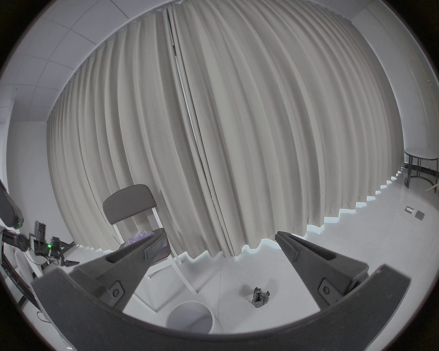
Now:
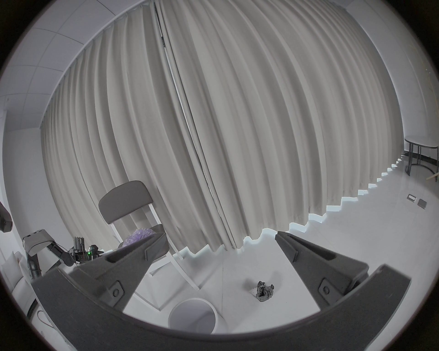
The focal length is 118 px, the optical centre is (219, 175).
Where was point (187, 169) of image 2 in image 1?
[191, 177]
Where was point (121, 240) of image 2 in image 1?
[121, 242]
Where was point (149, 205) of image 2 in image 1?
[153, 209]
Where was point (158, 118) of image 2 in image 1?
[166, 125]
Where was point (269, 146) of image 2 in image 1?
[270, 158]
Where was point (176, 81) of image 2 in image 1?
[185, 91]
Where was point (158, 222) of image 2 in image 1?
[160, 226]
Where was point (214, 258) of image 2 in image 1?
[212, 264]
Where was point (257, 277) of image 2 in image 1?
[254, 284]
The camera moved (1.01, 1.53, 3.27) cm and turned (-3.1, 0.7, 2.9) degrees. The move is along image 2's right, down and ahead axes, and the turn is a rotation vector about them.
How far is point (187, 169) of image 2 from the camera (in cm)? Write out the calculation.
Match in image 1: (191, 177)
Lens distortion: small
With the camera's turn undone = (191, 177) rotated by (3.1, -0.7, -2.9) degrees = (189, 172)
Parallax in y = 172 - 169 = 3 px, too small to triangulate
Estimated depth ≈ 80.0 cm
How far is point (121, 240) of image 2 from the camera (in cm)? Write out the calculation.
Match in image 1: (121, 242)
Lens distortion: too large to triangulate
Estimated depth ≈ 65.5 cm
